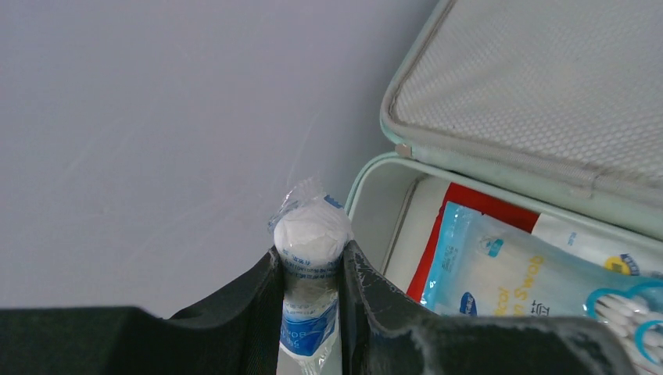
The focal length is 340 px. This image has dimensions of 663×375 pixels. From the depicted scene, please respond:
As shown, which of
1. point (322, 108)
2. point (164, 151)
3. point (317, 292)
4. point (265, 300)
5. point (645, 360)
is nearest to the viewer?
point (265, 300)

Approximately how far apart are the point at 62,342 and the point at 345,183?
0.971 feet

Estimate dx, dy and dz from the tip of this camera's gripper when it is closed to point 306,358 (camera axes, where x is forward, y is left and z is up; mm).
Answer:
(9, 7, -54)

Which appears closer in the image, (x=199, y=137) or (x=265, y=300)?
(x=265, y=300)

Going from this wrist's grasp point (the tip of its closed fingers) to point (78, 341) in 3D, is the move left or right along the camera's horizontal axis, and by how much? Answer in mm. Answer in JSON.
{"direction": "left", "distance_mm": 17}

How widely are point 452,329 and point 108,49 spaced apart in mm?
208

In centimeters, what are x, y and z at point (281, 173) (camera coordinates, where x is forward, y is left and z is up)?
(27.4, 4.4, 1.4)

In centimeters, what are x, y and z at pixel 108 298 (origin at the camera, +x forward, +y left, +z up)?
(22.1, 15.2, -7.2)

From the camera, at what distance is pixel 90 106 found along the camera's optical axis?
0.577 feet

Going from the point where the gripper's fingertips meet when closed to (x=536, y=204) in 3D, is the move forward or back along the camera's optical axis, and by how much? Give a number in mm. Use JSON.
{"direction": "forward", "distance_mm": 35}

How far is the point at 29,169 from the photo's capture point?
169mm

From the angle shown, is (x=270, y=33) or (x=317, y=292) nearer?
(x=317, y=292)

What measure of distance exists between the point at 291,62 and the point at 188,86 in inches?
2.93

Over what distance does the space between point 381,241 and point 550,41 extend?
20.1cm

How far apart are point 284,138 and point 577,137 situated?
0.619ft

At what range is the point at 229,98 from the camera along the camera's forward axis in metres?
0.222

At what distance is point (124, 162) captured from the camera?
196 millimetres

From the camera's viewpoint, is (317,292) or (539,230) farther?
(539,230)

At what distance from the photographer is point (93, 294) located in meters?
0.214

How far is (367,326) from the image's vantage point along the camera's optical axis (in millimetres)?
66

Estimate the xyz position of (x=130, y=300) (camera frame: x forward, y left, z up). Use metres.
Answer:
(0.231, 0.143, -0.076)

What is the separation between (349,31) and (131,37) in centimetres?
15.3

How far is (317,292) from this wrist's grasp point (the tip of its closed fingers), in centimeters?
2.2

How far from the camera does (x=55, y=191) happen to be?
18.0 cm

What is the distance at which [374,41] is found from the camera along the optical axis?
0.927 ft

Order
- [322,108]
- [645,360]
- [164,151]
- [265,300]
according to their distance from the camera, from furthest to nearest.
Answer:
1. [322,108]
2. [164,151]
3. [645,360]
4. [265,300]

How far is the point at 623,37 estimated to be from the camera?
0.180 metres
